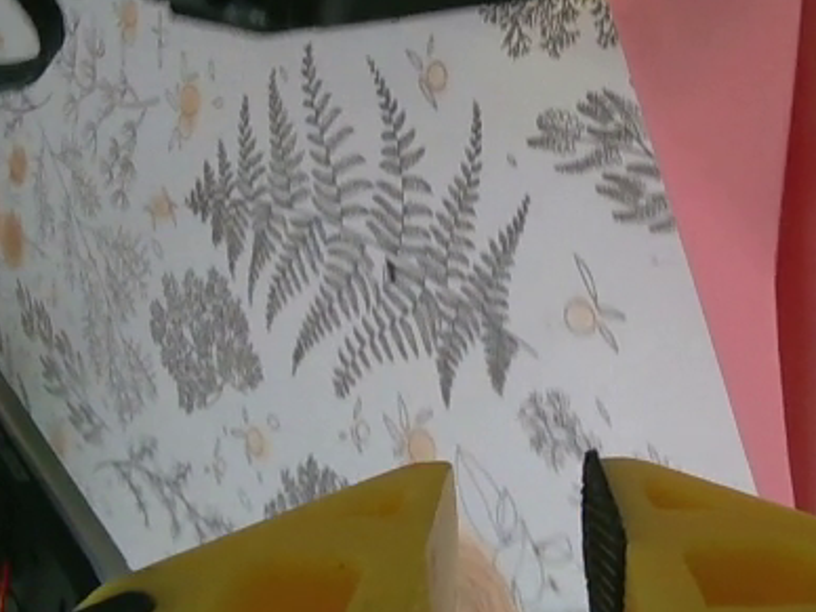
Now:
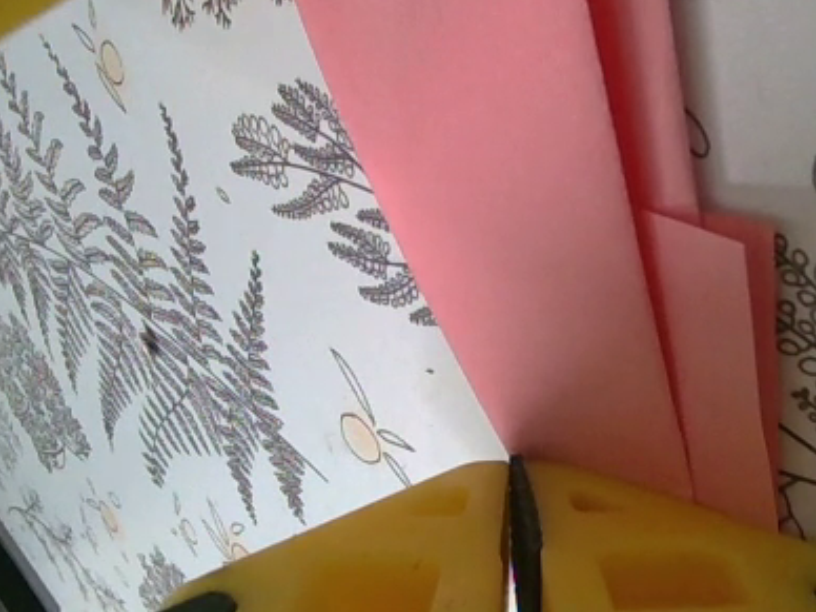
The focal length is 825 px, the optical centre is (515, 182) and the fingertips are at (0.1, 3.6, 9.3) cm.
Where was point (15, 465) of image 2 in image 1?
[135, 416]
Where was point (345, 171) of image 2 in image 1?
[625, 142]
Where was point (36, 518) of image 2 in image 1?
[140, 466]
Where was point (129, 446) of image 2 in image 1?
[318, 367]
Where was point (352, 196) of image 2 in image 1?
[625, 157]
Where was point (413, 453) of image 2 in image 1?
[624, 320]
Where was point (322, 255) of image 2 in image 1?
[588, 195]
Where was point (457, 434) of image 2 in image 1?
[669, 302]
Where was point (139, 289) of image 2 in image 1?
[393, 232]
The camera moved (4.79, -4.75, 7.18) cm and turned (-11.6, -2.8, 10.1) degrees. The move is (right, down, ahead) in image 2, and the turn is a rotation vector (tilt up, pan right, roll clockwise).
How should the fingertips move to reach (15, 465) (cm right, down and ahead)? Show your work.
Same point in image 1: (135, 416)
Lens distortion: small
Without the rotation = (135, 416) rotated by (11.6, 2.8, -10.1) degrees = (227, 296)
Disparity in x = 227 - 15 = 212 px
Pixels from centre = 227 - 515 = -288 px
Depth = (focal length * move right - pixels from centre * move ahead) / disparity = (825 * 4.79 - (-288) * 7.18) / 212 = (3951.75 - (-2067.84)) / 212 = 6019.59 / 212 = 28.4 cm
Right of the camera ~ -17.5 cm
Down from the camera ~ 9.9 cm
From the fingertips = (right, down, depth) - fingertips = (-17.5, 9.9, 28.4) - (0.1, 3.6, 9.3) = (-17.6, 6.3, 19.1) cm
Between the fingers? no
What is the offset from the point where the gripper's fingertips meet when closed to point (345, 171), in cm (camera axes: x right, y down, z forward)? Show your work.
Same point in image 1: (625, 142)
Lens distortion: small
Without the rotation = (625, 142) rotated by (11.6, 2.8, -10.1) degrees = (646, -53)
Disparity in x = 646 - 345 = 301 px
Pixels from centre = 646 - 515 = 131 px
Depth = (focal length * move right - pixels from centre * move ahead) / disparity = (825 * 4.79 - 131 * 7.18) / 301 = (3951.75 - 940.58) / 301 = 3011.17 / 301 = 10.0 cm
Right of the camera = (x - centre x) * depth / focal length = (345 - 515) * 10.0 / 825 = -2.1 cm
Down from the camera = (y - centre y) * depth / focal length = (171 - 182) * 10.0 / 825 = -0.1 cm
From the fingertips = (right, down, depth) - fingertips = (-2.1, -0.1, 10.0) - (0.1, 3.6, 9.3) = (-2.2, -3.7, 0.7) cm
Between the fingers? no
